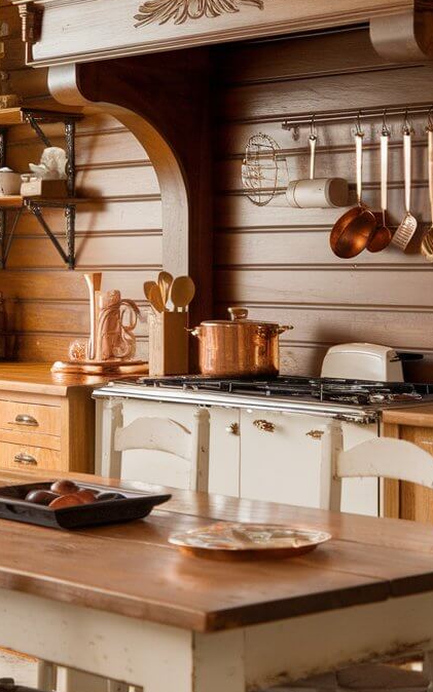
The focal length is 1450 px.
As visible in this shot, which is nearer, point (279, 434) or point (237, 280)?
point (279, 434)

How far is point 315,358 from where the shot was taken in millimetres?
4510

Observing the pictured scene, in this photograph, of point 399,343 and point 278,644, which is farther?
point 399,343

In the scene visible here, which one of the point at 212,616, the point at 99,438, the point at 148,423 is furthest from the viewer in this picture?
the point at 99,438

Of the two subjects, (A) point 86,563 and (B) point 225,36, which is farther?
(B) point 225,36

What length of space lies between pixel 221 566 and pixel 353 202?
7.39 ft

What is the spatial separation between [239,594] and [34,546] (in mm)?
505

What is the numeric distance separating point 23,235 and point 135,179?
2.32 ft

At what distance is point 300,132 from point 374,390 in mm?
1006

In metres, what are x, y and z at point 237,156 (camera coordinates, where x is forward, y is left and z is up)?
(4.77, -0.07, 0.63)

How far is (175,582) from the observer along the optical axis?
2.11 metres

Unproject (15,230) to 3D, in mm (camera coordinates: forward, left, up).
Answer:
(5727, 786, 455)

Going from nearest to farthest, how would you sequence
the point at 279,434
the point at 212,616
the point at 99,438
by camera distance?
1. the point at 212,616
2. the point at 279,434
3. the point at 99,438

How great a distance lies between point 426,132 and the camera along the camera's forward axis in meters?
4.12

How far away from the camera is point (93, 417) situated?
4.65 metres

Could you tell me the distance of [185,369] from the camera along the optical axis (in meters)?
4.68

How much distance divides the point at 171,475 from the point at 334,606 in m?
2.25

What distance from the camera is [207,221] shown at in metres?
4.84

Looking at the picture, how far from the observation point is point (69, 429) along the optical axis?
4.59 metres

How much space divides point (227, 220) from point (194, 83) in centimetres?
47

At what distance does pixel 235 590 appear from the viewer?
205 centimetres

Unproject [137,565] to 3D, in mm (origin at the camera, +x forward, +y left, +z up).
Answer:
(2248, 120, -335)

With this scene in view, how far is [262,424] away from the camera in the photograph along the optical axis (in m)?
3.94
